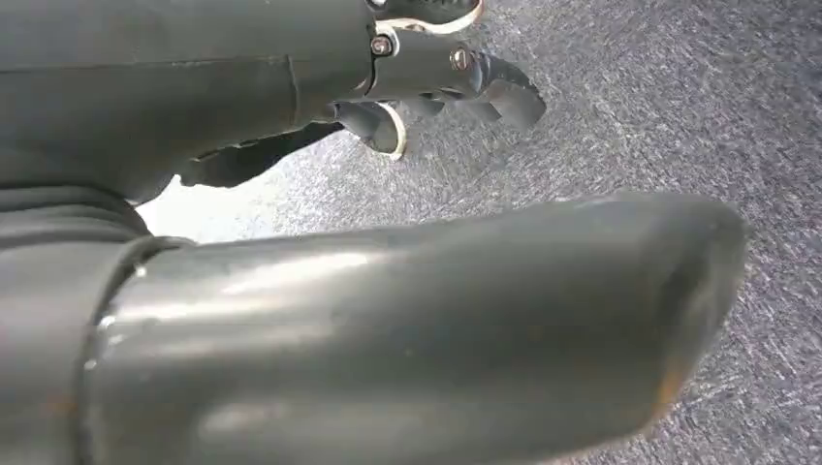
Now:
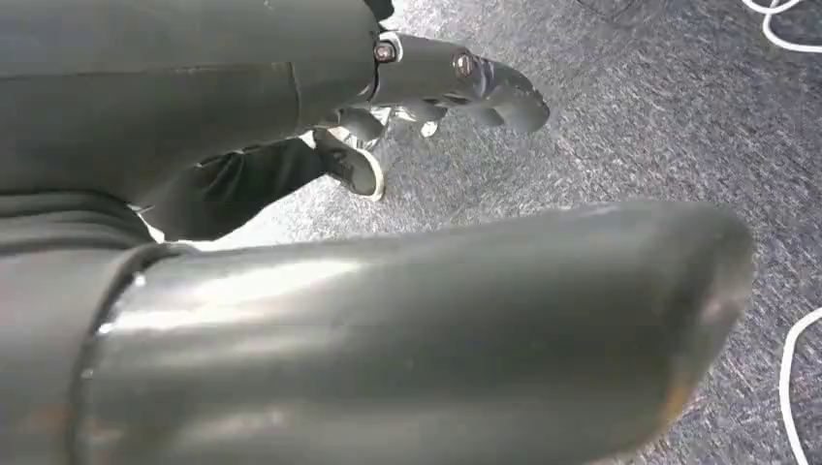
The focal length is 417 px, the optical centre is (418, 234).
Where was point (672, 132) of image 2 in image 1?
[727, 96]
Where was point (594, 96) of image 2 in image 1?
[641, 55]
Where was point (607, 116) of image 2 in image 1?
[654, 78]
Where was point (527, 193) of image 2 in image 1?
[559, 157]
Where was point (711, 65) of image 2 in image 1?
[782, 22]
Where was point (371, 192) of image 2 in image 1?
[391, 150]
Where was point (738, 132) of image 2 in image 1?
[806, 97]
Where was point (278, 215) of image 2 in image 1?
[292, 171]
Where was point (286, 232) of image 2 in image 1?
[300, 189]
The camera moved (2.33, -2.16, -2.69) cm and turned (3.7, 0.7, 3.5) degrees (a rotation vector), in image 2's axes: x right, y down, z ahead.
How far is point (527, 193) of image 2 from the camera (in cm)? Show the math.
Same point in image 1: (559, 157)
Lens distortion: small
With the camera's turn undone = (559, 157) rotated by (-3.7, -0.7, -3.5) degrees = (548, 177)
Shift in x = 548 - 527 = 21 px
Pixels from centre = 548 - 418 = 130 px
Depth = (focal length × move right - pixels from centre × move ahead) / shift = (417 × 2.33 - 130 × (-2.69)) / 21 = (971.61 - (-349.7)) / 21 = 1321.31 / 21 = 62.9 cm
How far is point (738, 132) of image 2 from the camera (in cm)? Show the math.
Same point in image 1: (806, 97)
Lens distortion: small
With the camera's turn undone = (806, 97) rotated by (-3.7, -0.7, -3.5) degrees = (781, 105)
Shift in x = 781 - 738 = 43 px
Pixels from centre = 781 - 418 = 363 px
Depth = (focal length × move right - pixels from centre × move ahead) / shift = (417 × 2.33 - 363 × (-2.69)) / 43 = (971.61 - (-976.47)) / 43 = 1948.08 / 43 = 45.3 cm
